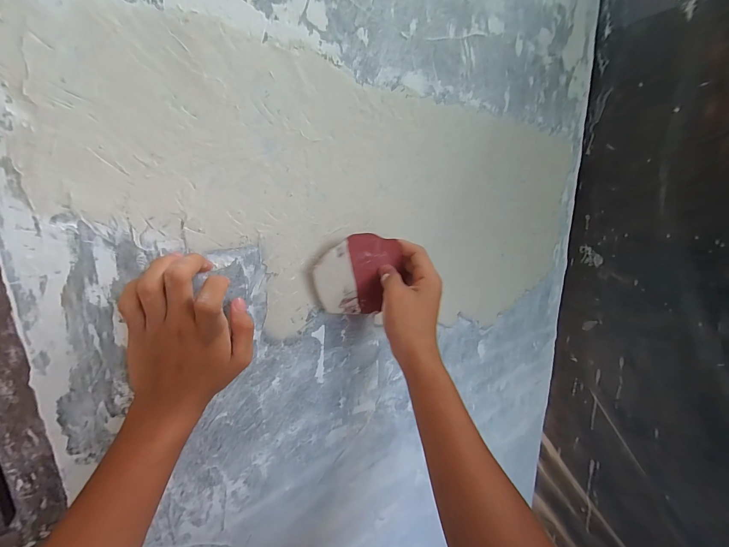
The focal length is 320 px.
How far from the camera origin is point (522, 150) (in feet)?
1.831

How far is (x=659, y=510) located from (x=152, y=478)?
1.093m

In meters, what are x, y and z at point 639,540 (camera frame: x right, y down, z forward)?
(0.701, 0.680, 0.809)

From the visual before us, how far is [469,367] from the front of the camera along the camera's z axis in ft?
1.914

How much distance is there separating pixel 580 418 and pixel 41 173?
3.687ft

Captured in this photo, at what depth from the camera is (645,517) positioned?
790mm

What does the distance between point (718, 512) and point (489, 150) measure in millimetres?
921

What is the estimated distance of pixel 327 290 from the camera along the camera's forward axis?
1.167ft

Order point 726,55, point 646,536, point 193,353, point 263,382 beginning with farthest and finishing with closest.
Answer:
1. point 646,536
2. point 726,55
3. point 263,382
4. point 193,353

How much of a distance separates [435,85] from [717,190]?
0.526 m

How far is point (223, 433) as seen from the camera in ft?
1.115

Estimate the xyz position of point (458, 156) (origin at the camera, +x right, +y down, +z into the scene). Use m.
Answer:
(0.140, -0.174, 0.473)

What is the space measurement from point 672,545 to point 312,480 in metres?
0.957

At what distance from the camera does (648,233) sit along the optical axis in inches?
24.97

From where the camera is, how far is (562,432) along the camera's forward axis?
0.898 meters

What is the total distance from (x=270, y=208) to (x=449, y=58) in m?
0.321

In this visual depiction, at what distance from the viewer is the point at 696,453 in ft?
2.252

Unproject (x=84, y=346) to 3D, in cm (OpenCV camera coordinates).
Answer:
(-22.7, 5.9, 25.8)

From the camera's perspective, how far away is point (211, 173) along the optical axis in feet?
0.956

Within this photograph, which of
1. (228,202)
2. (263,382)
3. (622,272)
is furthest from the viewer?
(622,272)

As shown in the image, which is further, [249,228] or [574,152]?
[574,152]

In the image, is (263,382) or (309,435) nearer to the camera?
(263,382)

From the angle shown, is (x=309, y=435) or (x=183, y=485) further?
(x=309, y=435)
